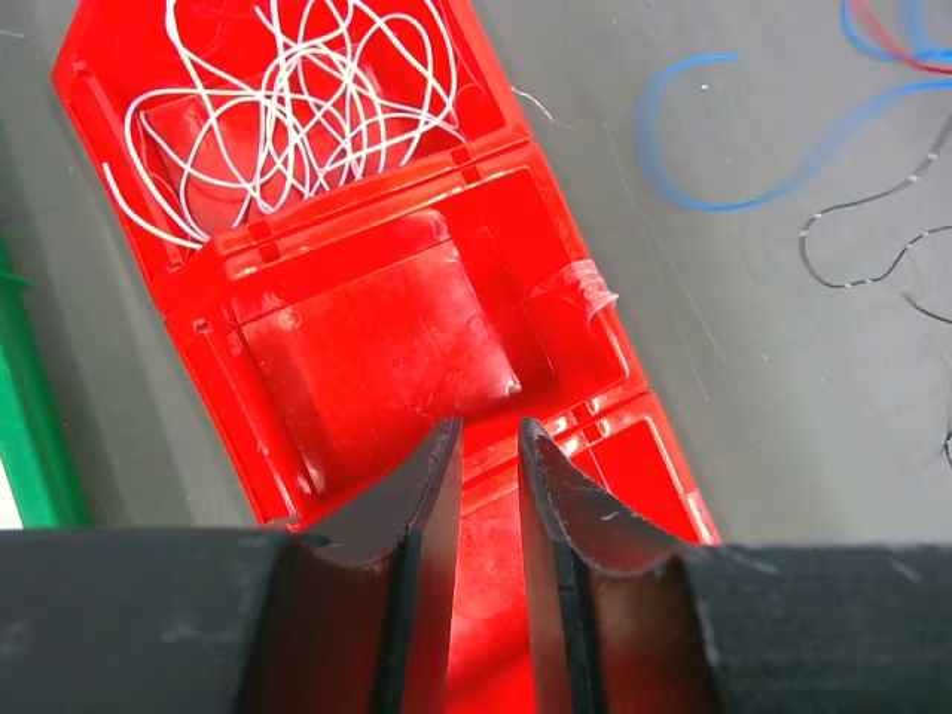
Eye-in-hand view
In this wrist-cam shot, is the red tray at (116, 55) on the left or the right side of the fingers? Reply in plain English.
To grasp the red tray at (116, 55), the jaws have to slide left.
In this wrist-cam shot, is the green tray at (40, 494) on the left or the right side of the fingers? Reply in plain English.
To grasp the green tray at (40, 494), the jaws have to slide left.
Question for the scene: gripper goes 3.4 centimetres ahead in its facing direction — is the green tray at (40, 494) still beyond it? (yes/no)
no
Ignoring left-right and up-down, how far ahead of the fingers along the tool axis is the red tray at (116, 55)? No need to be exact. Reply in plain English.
Along where the gripper points, the separation between its tips and the red tray at (116, 55) is 19 centimetres.
